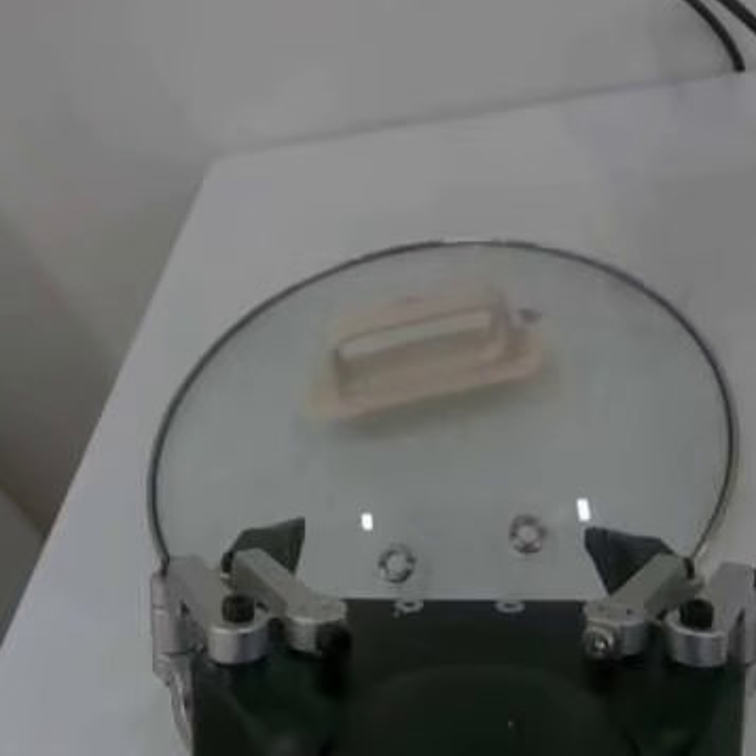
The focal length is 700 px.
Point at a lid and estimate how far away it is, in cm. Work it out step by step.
Location: (464, 403)
Edges: (164, 420), (733, 420)
Apparent size = 733 − 164 = 569 px
Real size ≈ 28.5 cm
Depth = focal length × real size / apparent size = 700 × 28.5 / 569 = 35.1 cm
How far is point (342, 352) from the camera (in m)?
0.308
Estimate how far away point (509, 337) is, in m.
0.319
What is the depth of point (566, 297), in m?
0.391
